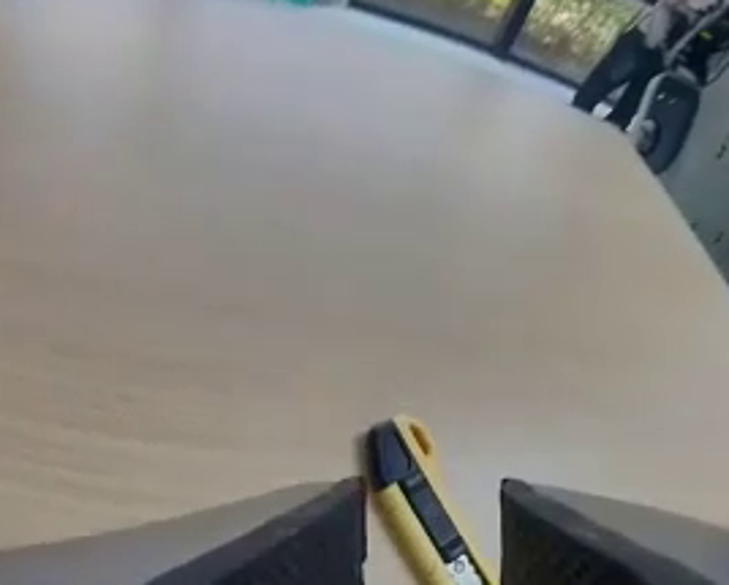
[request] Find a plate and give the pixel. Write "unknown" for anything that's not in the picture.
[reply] unknown
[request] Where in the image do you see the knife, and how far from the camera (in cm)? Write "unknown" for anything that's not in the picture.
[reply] (452,572), 16.2 cm
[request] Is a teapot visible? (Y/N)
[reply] N
